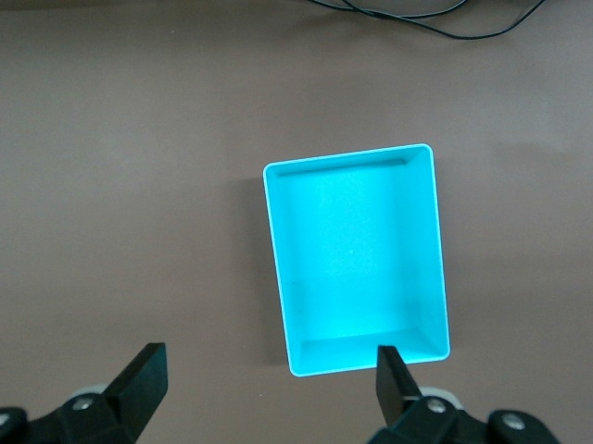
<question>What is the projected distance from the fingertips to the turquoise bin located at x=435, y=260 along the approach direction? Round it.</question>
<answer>around 14in</answer>
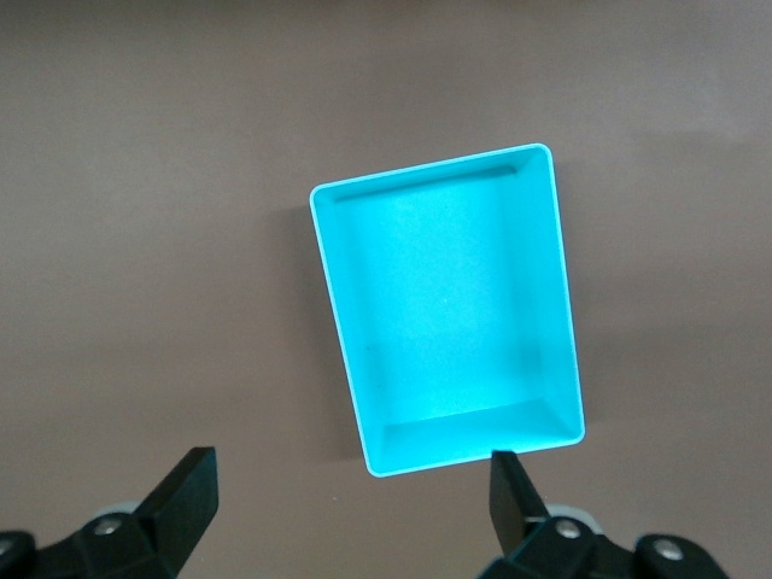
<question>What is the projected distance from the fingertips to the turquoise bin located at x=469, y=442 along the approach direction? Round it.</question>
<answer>around 14in</answer>
